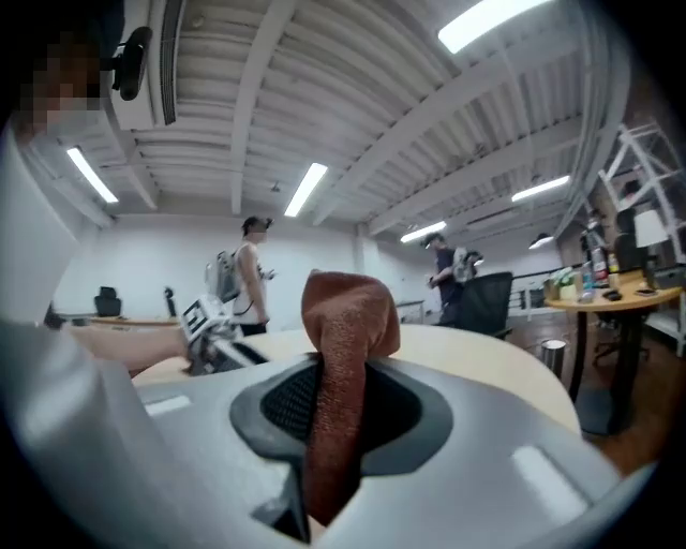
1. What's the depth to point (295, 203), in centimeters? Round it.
234 cm
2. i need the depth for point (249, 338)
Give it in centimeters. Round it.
67 cm
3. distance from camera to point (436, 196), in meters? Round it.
2.83 m
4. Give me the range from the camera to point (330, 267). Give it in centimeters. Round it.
401 cm
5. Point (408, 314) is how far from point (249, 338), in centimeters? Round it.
490 cm
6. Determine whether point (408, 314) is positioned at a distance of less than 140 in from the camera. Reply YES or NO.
NO
